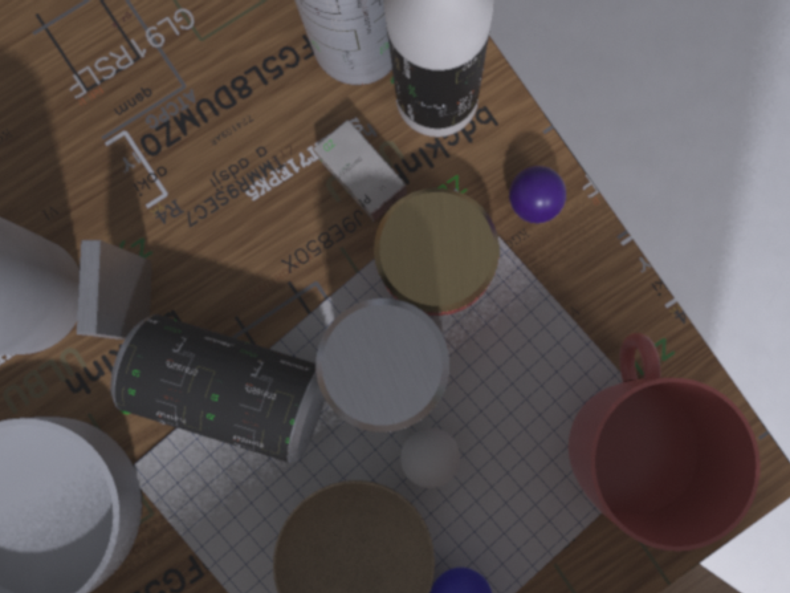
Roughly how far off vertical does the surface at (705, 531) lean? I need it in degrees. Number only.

0

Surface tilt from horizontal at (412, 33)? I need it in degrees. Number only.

64

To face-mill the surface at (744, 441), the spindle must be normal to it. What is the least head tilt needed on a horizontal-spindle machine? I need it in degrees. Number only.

1

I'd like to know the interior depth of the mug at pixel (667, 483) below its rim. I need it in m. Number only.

0.08

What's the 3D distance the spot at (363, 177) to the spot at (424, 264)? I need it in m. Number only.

0.08

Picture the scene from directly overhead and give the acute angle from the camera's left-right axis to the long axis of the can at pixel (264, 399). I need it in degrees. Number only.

18

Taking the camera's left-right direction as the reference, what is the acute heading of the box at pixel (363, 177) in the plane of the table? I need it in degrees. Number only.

49

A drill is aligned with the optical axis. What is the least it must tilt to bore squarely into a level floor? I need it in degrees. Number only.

7

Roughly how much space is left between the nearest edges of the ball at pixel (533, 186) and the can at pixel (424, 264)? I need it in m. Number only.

0.02

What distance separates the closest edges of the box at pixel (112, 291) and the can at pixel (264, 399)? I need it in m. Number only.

0.01

